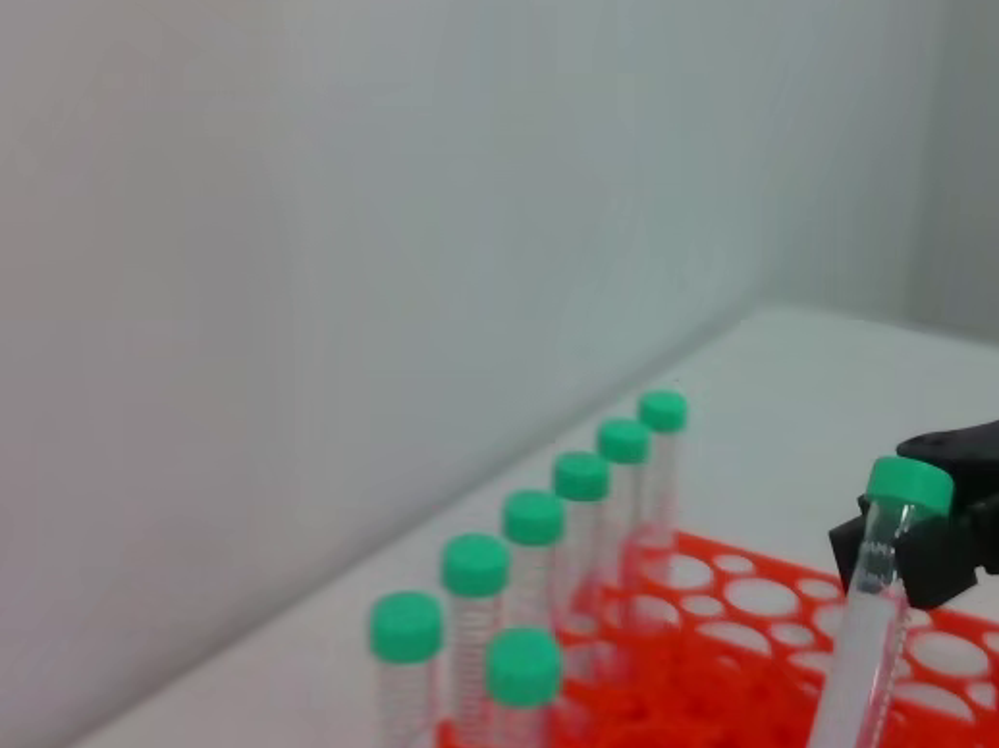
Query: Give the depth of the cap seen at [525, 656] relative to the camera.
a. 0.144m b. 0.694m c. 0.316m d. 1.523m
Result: c
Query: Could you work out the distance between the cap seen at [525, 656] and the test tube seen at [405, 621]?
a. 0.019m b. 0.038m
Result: b
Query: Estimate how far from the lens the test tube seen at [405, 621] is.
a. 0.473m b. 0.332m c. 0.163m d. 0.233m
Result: b
